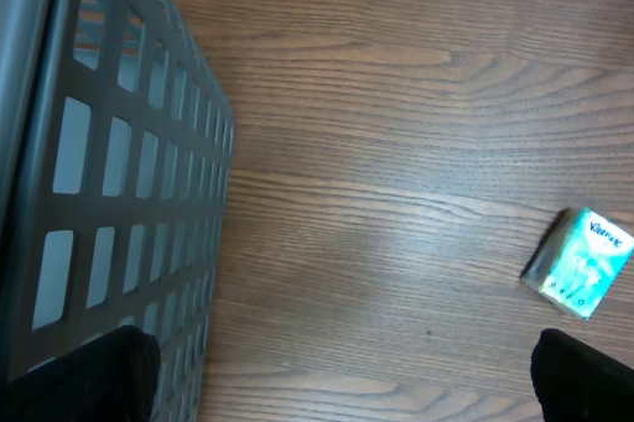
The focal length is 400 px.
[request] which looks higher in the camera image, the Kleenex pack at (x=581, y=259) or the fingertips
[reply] the Kleenex pack at (x=581, y=259)
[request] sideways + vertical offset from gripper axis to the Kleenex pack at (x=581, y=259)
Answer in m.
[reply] 0.184 m to the right, 0.101 m down
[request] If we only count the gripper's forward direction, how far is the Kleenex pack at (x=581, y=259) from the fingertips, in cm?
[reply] 18.6 cm
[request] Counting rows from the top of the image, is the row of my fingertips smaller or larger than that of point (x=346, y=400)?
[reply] smaller
